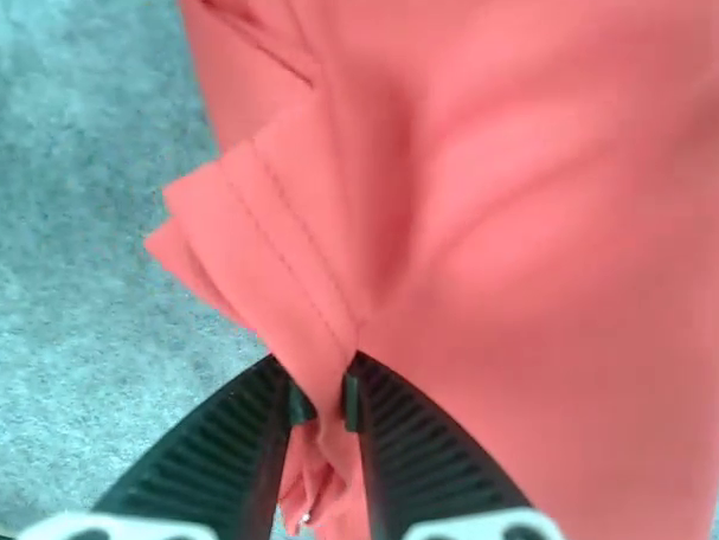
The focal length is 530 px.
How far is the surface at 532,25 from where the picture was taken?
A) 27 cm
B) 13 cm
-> B) 13 cm
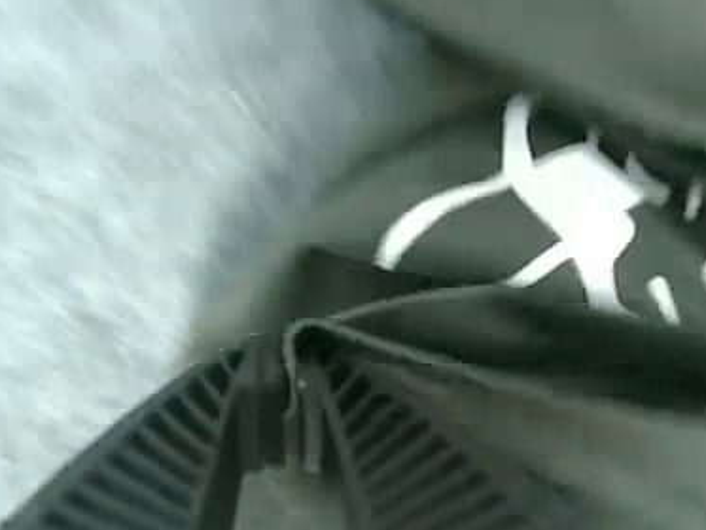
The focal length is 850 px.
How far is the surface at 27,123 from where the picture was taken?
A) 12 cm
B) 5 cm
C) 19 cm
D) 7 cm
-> C) 19 cm
